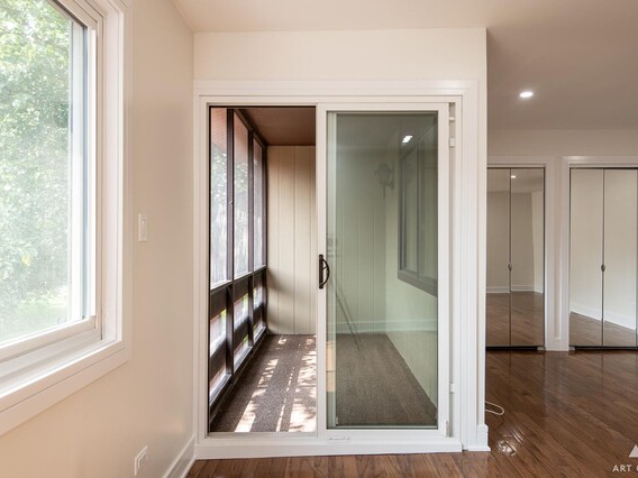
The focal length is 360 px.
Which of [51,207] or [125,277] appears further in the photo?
[125,277]

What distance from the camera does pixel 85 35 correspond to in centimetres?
141

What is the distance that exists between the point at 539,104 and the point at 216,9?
3.02m

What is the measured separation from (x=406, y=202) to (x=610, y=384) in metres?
2.75

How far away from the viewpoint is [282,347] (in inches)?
169

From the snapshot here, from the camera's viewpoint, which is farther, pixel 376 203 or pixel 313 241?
pixel 313 241

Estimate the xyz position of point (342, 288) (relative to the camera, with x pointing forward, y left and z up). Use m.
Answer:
(2.22, -0.15, -0.31)

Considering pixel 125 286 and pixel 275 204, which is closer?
pixel 125 286

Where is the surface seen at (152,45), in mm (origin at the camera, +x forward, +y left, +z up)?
(1709, 782, 912)

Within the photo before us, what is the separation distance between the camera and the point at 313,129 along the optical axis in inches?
163

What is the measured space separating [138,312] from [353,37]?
193cm

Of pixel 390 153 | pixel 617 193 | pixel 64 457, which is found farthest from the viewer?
pixel 617 193

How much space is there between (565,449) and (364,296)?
5.12 ft

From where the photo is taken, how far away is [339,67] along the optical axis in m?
2.17

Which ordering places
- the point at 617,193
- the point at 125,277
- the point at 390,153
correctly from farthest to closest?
1. the point at 617,193
2. the point at 390,153
3. the point at 125,277

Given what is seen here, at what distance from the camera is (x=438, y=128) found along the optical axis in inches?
84.7

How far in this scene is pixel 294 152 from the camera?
4883 millimetres

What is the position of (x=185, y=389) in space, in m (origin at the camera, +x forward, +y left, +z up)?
(2.11, 0.77, -0.88)

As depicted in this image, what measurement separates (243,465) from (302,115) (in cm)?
305

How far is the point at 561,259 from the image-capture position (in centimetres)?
407

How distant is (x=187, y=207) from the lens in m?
2.11

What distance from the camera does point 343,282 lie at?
2218mm

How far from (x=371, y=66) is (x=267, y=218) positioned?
301 centimetres
